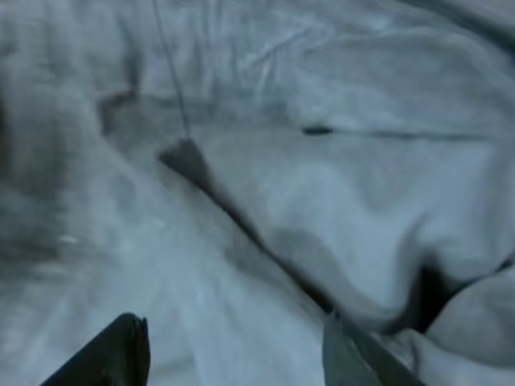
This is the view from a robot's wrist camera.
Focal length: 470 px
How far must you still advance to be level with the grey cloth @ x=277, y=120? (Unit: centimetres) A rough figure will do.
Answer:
16
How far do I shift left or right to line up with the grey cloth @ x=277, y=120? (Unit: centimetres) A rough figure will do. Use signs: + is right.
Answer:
2
